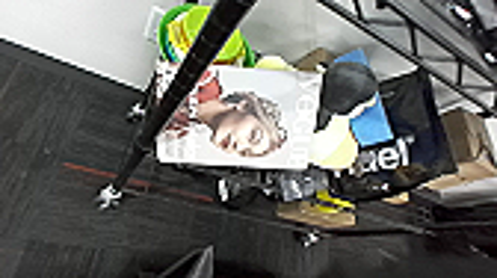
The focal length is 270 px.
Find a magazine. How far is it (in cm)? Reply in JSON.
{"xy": [241, 122], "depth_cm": 44.0}
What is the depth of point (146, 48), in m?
0.781
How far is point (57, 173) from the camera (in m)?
0.880
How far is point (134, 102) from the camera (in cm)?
108.8
